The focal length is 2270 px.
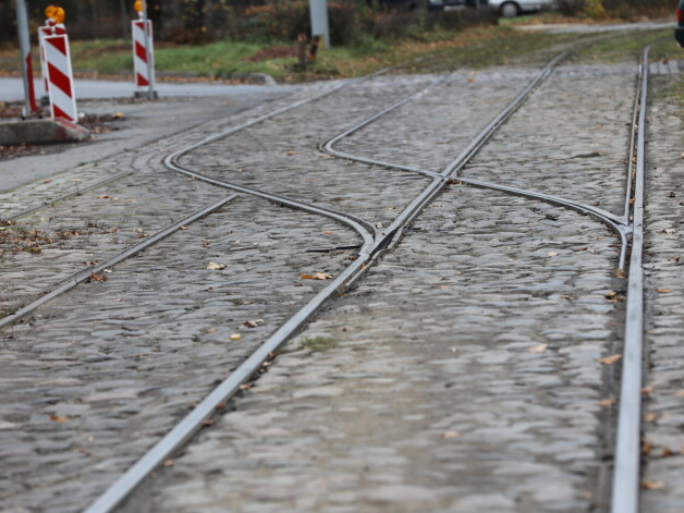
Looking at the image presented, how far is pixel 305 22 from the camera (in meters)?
63.3

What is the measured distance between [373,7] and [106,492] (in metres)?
66.6

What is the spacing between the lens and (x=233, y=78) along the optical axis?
52.9m

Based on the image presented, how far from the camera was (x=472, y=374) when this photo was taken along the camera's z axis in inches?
428

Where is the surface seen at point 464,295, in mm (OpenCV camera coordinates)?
(743, 238, 13746)

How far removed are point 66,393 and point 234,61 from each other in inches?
1804

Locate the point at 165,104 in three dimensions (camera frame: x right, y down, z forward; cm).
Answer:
(-328, -282, 4198)

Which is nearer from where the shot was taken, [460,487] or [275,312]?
[460,487]

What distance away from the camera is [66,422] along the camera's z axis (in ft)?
33.8

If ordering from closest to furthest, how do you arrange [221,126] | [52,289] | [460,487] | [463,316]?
[460,487], [463,316], [52,289], [221,126]

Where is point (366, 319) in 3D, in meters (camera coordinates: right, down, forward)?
(0.14, 0.36, 12.97)

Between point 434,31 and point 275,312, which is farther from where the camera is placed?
point 434,31

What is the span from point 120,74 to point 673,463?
5457 cm

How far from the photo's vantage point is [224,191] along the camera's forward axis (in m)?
22.6

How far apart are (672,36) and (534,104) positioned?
26.2 metres

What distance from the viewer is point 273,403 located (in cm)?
1030

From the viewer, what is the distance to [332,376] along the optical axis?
433 inches

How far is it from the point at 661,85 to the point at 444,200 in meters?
16.7

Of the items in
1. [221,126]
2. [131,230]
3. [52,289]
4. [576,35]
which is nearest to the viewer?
[52,289]

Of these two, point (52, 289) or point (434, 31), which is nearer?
point (52, 289)

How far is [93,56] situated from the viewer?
71707mm

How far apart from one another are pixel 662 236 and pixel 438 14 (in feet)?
191

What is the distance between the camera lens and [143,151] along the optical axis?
28.9 metres
